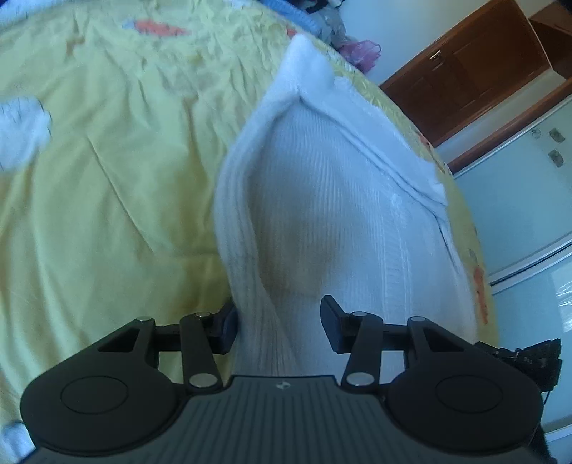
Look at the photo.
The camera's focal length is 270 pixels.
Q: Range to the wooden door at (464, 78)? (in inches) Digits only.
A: 66.1
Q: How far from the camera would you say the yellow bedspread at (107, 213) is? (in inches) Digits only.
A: 5.2
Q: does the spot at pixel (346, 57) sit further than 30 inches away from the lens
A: yep
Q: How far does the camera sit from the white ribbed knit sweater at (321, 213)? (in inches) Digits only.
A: 9.3
